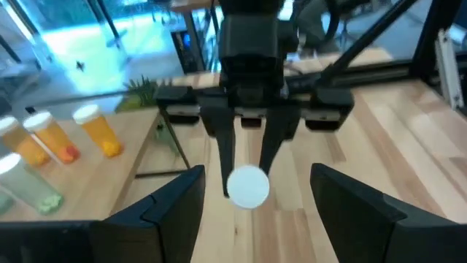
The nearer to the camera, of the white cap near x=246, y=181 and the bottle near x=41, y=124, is the white cap.
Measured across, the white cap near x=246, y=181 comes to 2.7cm.
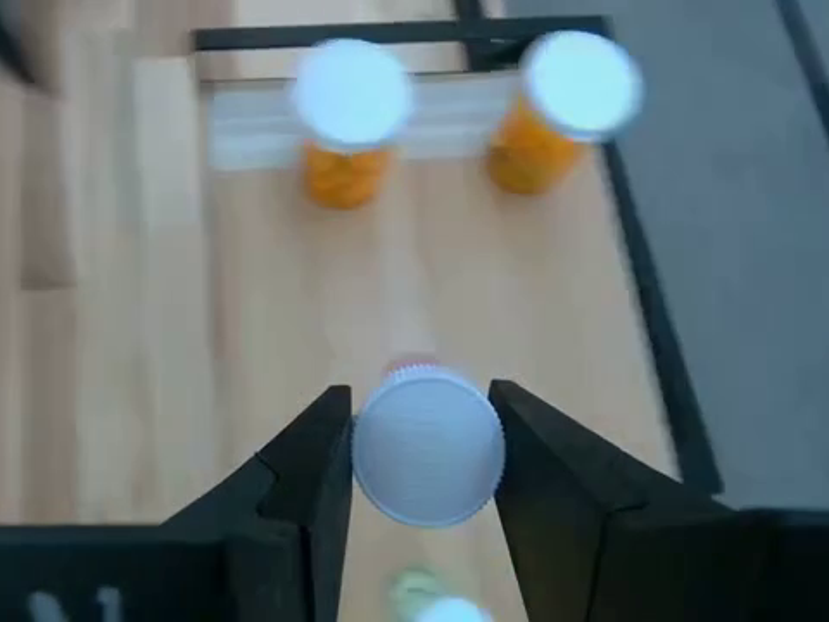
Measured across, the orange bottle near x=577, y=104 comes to 4.0cm.
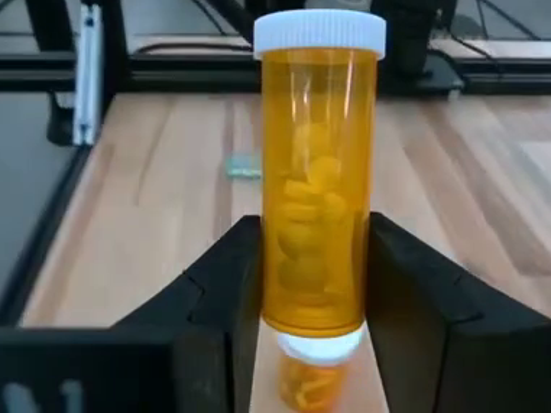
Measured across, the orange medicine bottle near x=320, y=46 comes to 2.1cm.
